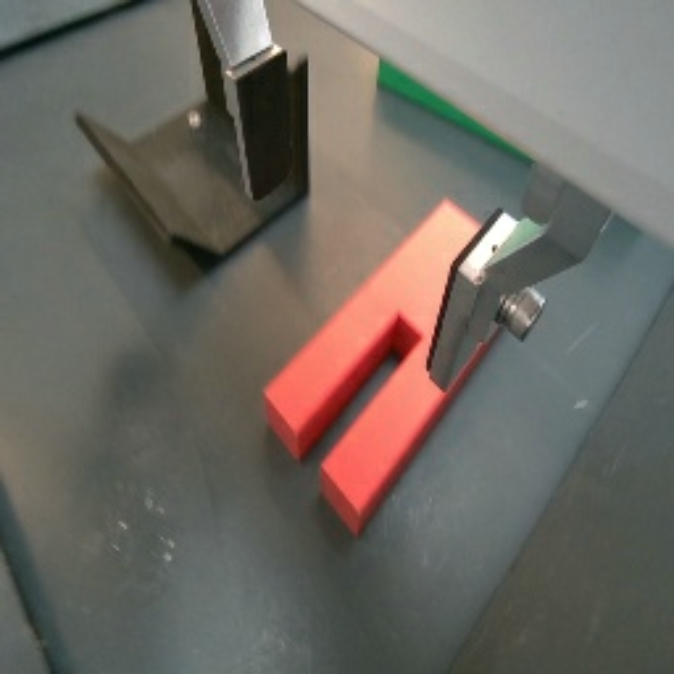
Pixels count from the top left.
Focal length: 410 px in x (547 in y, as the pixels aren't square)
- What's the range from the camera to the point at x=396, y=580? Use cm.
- Looks like 18.2cm.
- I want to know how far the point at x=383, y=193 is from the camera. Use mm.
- Looks like 299mm.
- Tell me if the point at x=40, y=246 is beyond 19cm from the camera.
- Yep.
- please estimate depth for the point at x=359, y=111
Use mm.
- 344mm or so.
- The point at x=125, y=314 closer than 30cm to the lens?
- Yep.
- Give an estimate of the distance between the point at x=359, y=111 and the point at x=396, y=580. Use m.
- Approximately 0.276m.
